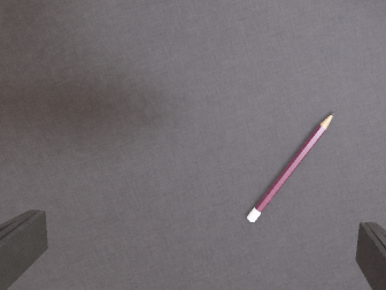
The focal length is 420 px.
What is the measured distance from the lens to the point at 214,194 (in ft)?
1.30

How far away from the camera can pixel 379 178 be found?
37.8 cm

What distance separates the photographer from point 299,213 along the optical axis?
0.39 m

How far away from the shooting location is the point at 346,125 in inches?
14.55

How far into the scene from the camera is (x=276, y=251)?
40.3cm

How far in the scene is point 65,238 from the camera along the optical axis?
0.42 metres

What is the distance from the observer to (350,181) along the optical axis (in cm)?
38.1

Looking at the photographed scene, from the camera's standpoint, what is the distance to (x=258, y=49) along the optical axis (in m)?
0.36
